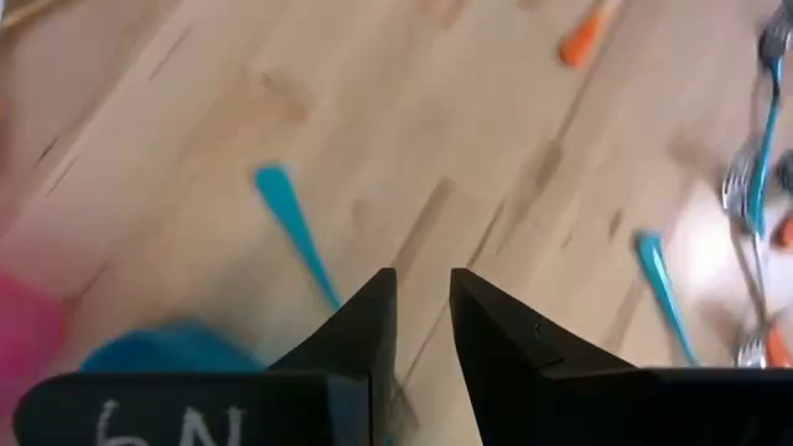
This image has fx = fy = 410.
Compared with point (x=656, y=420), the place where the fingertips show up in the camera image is higher.
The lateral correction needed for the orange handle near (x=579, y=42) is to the right.
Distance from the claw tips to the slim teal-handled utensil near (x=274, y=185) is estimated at 0.148 m.
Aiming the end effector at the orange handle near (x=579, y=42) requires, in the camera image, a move up.
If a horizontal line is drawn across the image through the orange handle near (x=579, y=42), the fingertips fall below it.
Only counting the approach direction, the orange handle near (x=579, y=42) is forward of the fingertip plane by 0.212 m.
